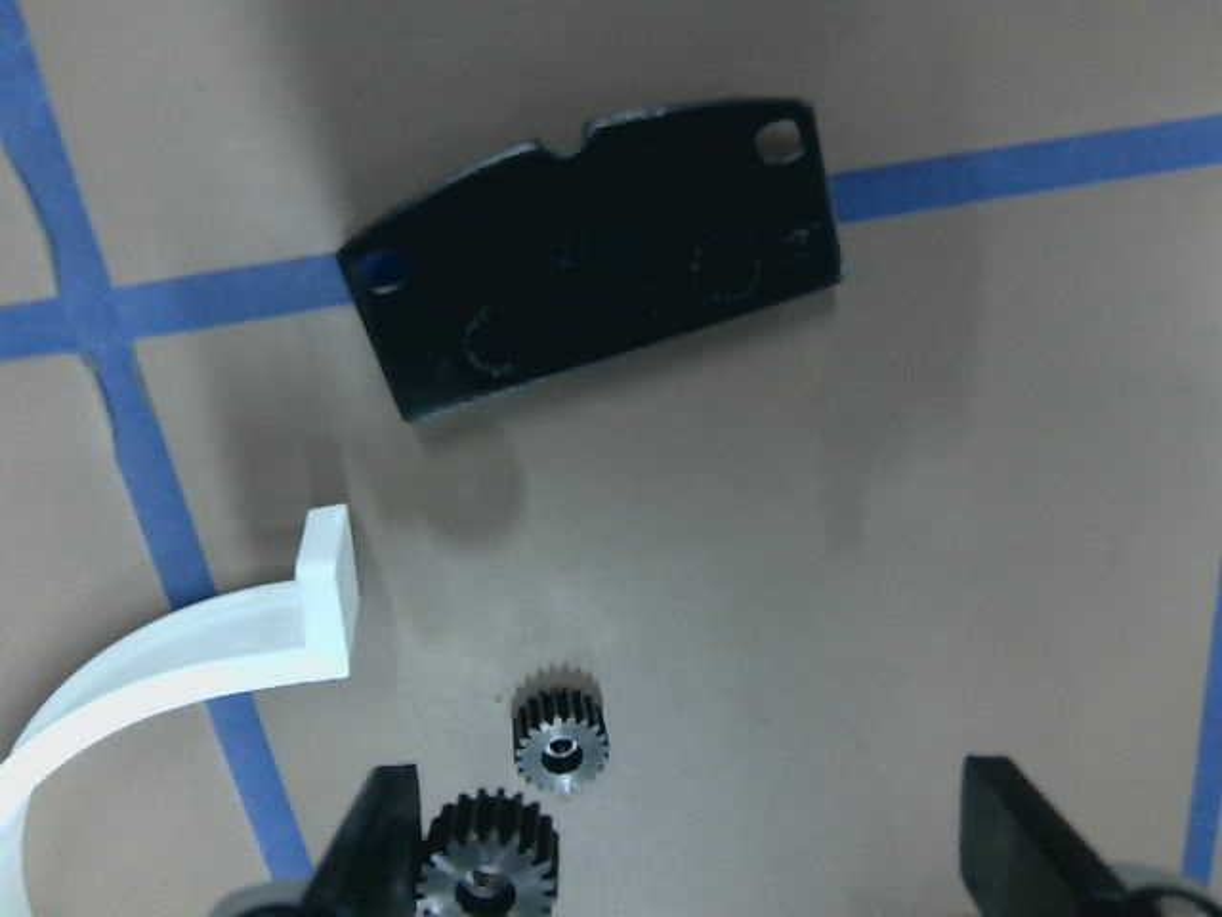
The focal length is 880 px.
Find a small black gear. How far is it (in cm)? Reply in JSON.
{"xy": [562, 749], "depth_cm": 20.5}
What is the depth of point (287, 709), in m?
0.20
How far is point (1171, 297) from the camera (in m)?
0.19
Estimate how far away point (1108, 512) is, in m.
0.21
